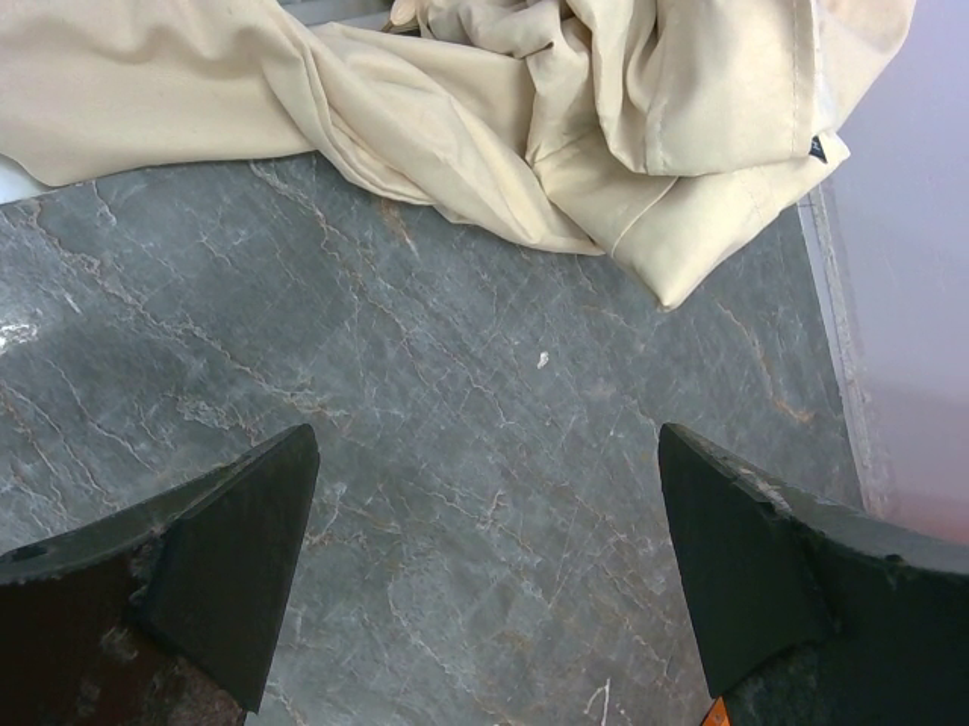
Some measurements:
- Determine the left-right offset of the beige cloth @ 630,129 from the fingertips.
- right 6.4 cm
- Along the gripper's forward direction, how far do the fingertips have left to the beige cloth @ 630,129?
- 16.4 cm
